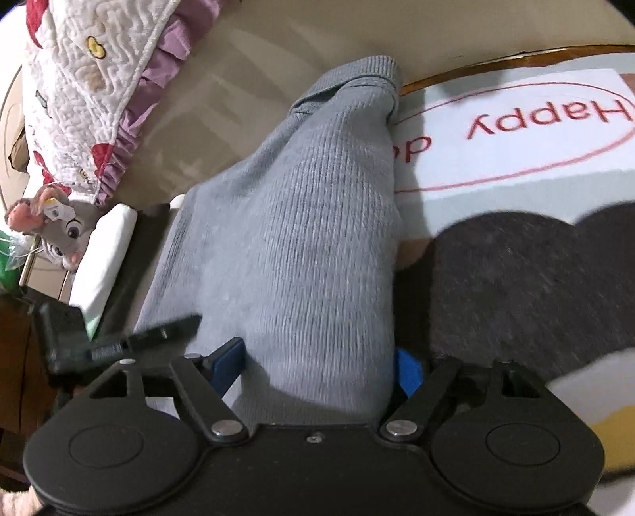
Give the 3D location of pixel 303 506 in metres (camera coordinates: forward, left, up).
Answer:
(0.037, 0.001, -0.037)

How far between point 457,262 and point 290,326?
10.3cm

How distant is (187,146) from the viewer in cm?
42.6

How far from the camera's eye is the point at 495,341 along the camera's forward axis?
0.398 feet

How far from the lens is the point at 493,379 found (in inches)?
2.72

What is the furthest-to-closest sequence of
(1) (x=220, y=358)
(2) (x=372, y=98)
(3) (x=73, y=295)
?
1. (3) (x=73, y=295)
2. (2) (x=372, y=98)
3. (1) (x=220, y=358)

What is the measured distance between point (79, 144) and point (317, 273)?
25.24 inches

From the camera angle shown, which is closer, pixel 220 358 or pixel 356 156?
pixel 220 358

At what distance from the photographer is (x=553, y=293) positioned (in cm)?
10.8

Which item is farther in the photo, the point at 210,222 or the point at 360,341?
the point at 210,222

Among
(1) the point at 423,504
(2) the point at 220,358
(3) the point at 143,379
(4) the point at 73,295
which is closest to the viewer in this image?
(1) the point at 423,504

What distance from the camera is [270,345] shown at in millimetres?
109

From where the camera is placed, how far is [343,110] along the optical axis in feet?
0.518

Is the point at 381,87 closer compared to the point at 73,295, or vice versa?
the point at 381,87

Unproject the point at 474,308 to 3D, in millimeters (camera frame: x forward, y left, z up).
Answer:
(135, -84, -17)

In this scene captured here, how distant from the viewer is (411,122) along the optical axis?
8.60 inches

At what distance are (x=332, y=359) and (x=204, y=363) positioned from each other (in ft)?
0.149

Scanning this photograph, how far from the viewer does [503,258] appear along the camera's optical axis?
0.133m

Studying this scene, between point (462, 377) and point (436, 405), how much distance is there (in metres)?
0.025

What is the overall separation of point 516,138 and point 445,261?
10.5cm

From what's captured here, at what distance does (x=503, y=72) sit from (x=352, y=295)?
24.3 centimetres

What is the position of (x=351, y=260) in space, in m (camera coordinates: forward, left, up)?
(0.117, -0.016, 0.006)

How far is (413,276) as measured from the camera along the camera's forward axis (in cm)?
16.8
